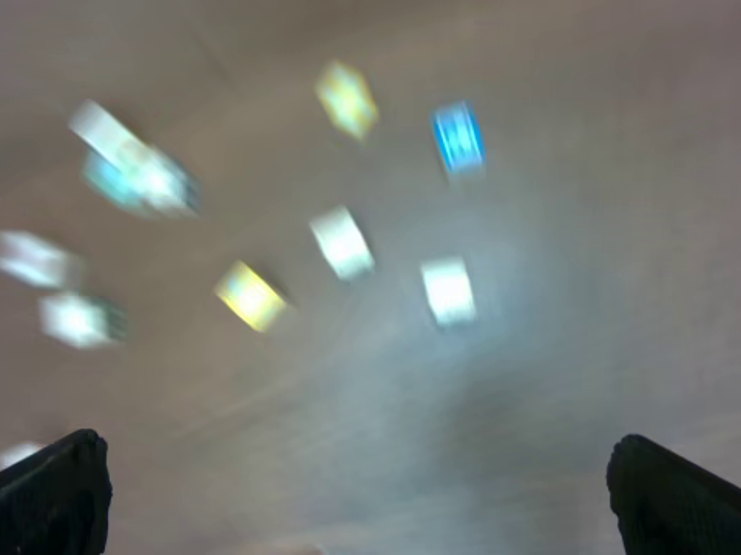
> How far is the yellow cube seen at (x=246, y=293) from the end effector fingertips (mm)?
roughly 310 mm
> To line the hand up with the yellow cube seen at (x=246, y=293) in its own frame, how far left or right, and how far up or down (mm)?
98 mm to the left, then 103 mm down
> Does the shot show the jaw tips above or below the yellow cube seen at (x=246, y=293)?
below
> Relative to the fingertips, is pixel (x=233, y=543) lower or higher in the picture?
lower
